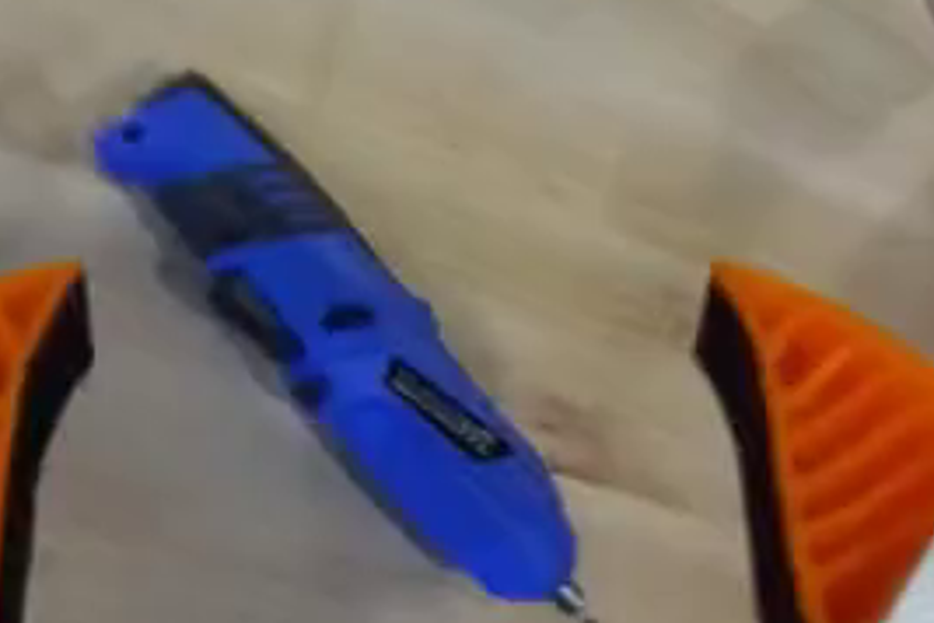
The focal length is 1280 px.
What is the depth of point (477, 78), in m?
0.455
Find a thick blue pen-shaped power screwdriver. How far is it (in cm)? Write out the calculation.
Pixel: (302, 288)
Endpoints: (306, 412), (427, 311)
Span in the image = √((427 - 306)² + (412 - 311)²) = 158 px
Actual span ≈ 4.9 cm
Distance = focal length · actual span / span in the image = 1280 · 4.9 / 158 = 39.7 cm
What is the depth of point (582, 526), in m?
0.461
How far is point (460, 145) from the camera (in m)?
0.452
